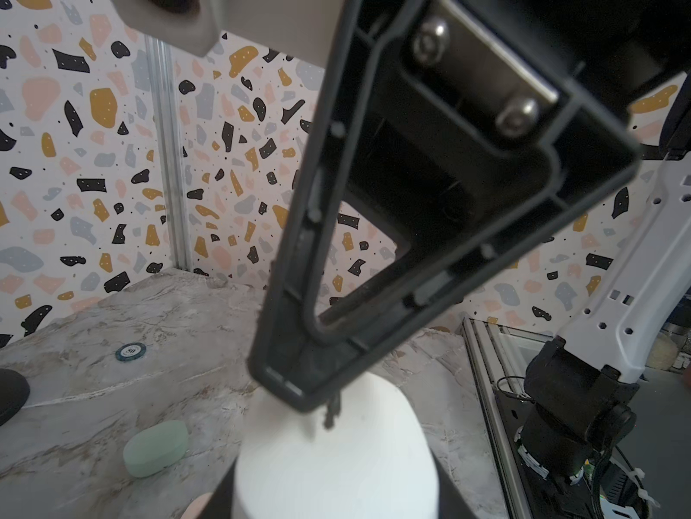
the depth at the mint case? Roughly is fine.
That's 28 cm.
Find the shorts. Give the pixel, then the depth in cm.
The camera can't see the shorts from here.
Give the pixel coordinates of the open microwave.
I can't spot any open microwave.
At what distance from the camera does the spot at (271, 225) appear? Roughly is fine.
That's 70 cm.
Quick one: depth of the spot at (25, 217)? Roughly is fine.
It's about 44 cm away.
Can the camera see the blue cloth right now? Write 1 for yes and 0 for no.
0
